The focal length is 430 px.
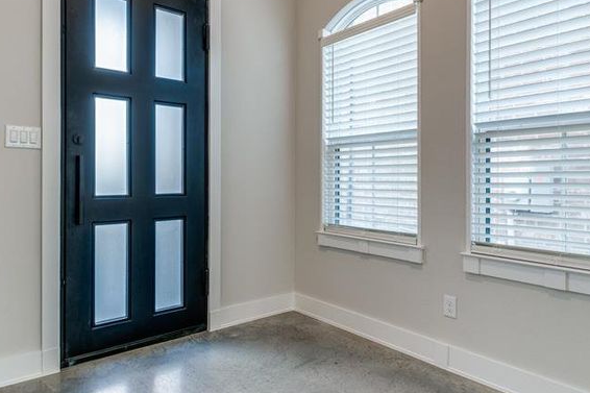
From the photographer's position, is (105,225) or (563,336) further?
(105,225)

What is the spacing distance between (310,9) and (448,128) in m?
1.66

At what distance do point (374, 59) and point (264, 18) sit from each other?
3.35ft

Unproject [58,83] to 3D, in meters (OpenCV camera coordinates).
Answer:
(-1.33, -0.64, 2.40)

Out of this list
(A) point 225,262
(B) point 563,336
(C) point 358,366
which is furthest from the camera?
(A) point 225,262

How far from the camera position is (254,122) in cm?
336

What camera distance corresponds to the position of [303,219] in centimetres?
358

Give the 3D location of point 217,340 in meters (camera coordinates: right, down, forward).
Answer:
(-0.53, 0.97, 2.97)

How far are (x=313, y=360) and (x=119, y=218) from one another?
4.82 feet

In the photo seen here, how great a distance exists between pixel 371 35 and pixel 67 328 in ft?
8.77

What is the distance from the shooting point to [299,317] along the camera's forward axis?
3.48 m

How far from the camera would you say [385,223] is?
9.72 ft

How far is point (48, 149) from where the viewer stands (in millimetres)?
2388

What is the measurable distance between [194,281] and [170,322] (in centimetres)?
31

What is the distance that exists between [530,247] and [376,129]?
1219 millimetres

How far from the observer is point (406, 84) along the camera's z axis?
277cm

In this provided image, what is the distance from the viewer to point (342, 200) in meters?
3.28

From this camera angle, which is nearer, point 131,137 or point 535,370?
point 535,370

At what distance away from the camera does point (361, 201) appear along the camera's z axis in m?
3.13

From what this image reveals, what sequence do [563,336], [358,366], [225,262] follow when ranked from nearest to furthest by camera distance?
1. [563,336]
2. [358,366]
3. [225,262]

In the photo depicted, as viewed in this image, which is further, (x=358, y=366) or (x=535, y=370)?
(x=358, y=366)

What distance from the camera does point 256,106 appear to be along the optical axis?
3.37 metres

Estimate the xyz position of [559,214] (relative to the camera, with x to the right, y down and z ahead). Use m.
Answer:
(1.28, 0.08, 2.12)
